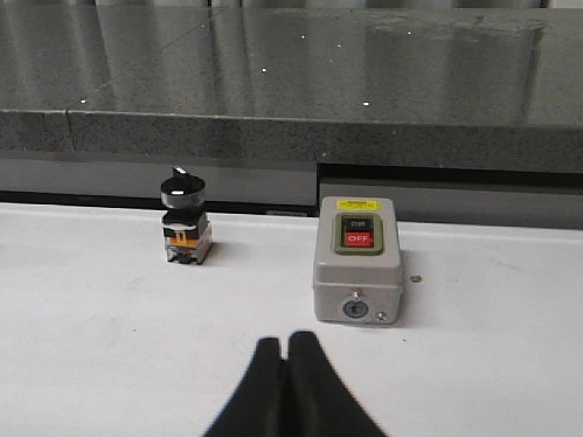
> Between pixel (356, 206) and pixel (127, 157), how much farther out is the latter?
94 mm
> Pixel (2, 94) is how far from the camera?
563 mm
> What's the z-distance of pixel (7, 129) from the camera?
535 mm
> Depth check: which is nearer the camera, pixel (175, 272) or pixel (365, 302)?
pixel (365, 302)
> Let me check the distance from pixel (290, 258) to pixel (365, 302).
107 mm
> What's the distance to pixel (290, 258) from the camera position?
479 mm
